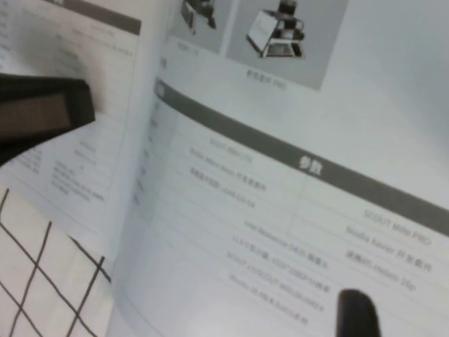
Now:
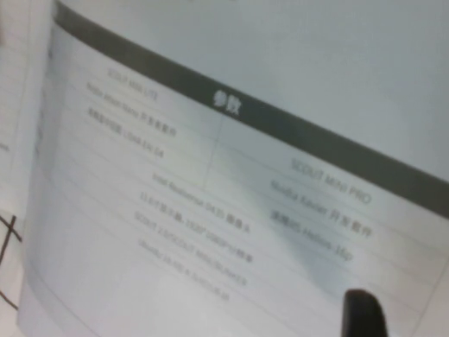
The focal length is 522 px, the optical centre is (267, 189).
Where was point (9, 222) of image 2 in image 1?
[97, 261]
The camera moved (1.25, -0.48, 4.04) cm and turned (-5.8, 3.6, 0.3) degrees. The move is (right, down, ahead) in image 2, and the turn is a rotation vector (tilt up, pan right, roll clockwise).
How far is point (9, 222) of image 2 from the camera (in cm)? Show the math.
Match in image 1: (97, 261)
Lens distortion: small
Corrected for the turn = (97, 261) rotated by (5.8, -3.6, -0.3) degrees = (62, 210)
Shift in x = 62 − 9 = 53 px
Pixels from centre = 62 − 267 = -205 px
Depth = (focal length × move right − pixels from centre × move ahead) / shift = (522 × 1.25 − (-205) × 4.04) / 53 = (652.5 − (-828.2)) / 53 = 1480.7 / 53 = 27.9 cm
